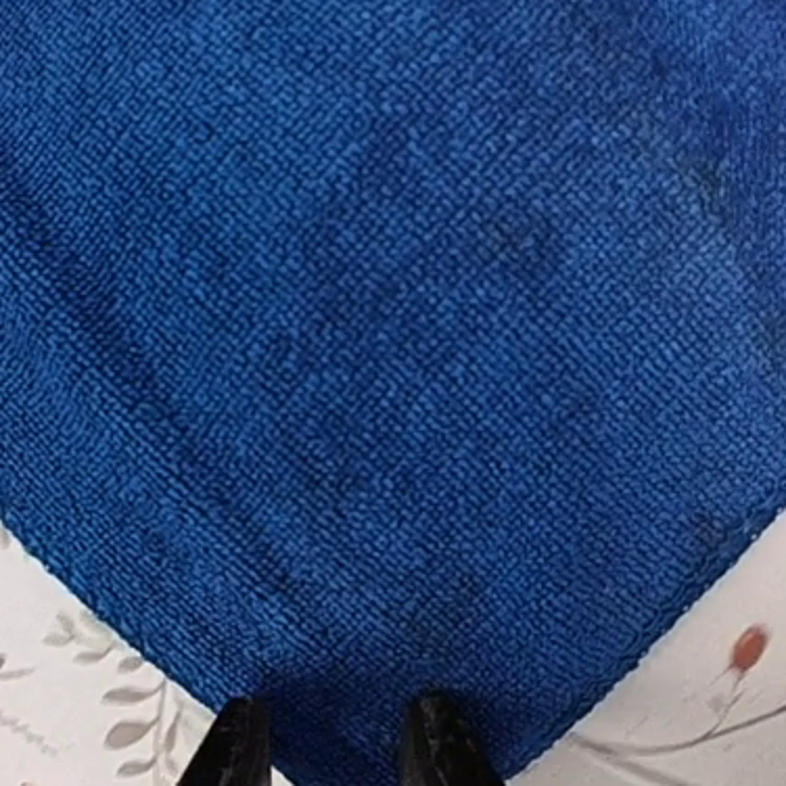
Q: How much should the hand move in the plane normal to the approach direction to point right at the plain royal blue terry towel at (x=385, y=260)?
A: right: 0.006 m / up: 0.062 m
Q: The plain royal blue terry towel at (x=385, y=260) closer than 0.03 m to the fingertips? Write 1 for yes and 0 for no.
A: 0
